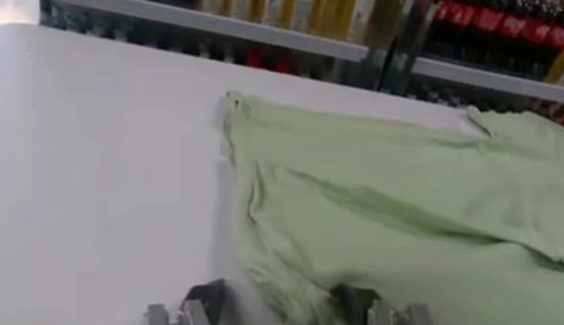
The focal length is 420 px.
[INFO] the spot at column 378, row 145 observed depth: 43.9 cm.
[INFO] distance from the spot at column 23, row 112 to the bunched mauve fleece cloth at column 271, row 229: Bunched mauve fleece cloth not visible.
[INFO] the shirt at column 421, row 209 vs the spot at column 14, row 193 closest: The spot at column 14, row 193.
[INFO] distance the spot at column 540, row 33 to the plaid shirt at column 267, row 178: No plaid shirt in view.
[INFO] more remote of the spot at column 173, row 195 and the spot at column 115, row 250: The spot at column 173, row 195.
